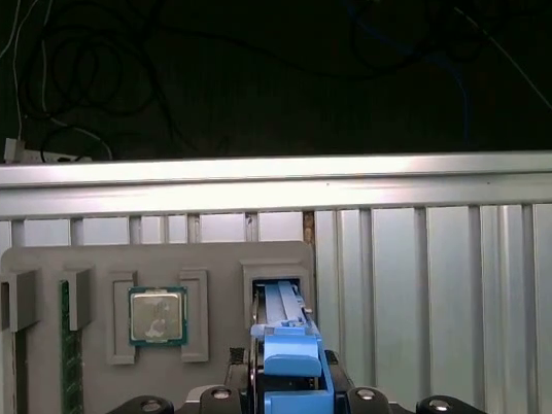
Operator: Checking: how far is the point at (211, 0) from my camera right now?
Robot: 110.6 cm
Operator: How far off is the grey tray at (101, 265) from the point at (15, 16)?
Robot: 115.9 cm
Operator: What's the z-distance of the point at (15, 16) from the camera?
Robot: 108.5 cm
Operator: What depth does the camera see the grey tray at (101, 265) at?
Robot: 26.3 cm
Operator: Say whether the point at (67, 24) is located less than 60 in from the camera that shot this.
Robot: yes
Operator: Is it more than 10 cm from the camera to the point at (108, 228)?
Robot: yes
